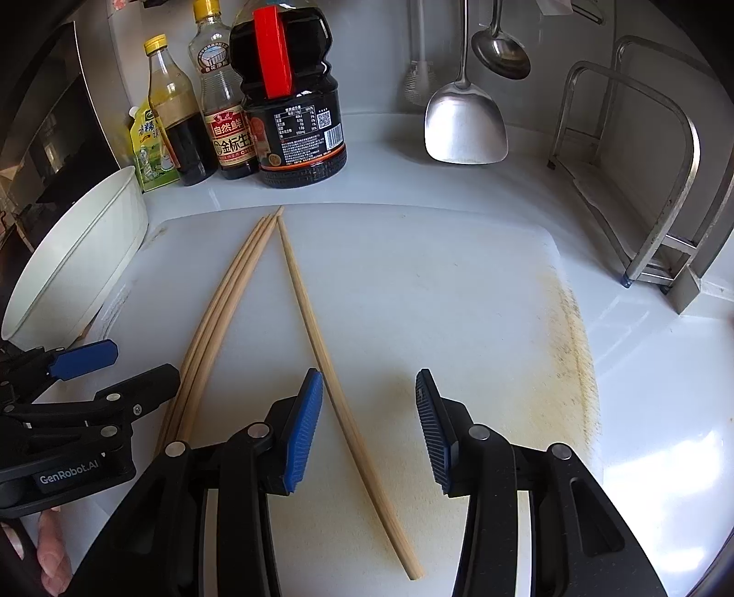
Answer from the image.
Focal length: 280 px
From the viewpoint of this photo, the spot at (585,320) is 0.155m away.
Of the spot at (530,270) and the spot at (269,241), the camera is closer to the spot at (530,270).
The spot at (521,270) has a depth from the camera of 0.166m.
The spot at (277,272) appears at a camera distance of 0.176m.
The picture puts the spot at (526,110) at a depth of 0.253m.
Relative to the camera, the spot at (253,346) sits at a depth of 0.147m.
